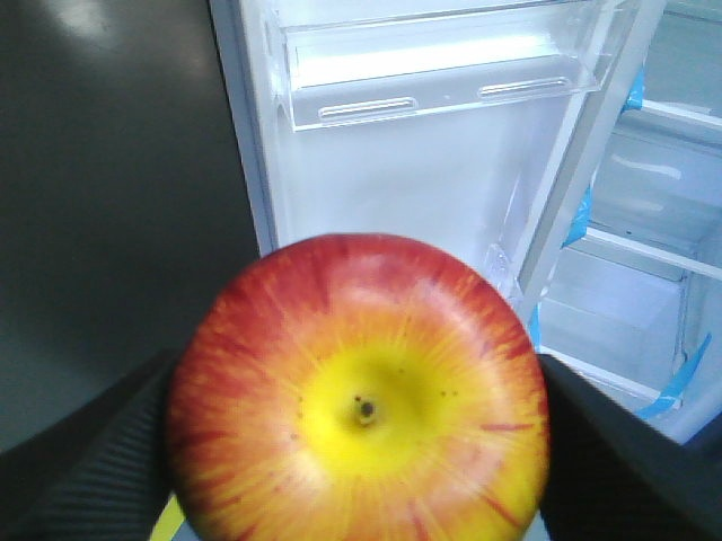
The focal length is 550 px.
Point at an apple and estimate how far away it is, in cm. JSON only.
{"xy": [357, 399], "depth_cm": 9.7}
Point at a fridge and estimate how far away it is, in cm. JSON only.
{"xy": [463, 126], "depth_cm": 57.3}
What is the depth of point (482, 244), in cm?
73.8
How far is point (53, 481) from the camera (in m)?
0.070
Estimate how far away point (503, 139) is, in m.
0.602
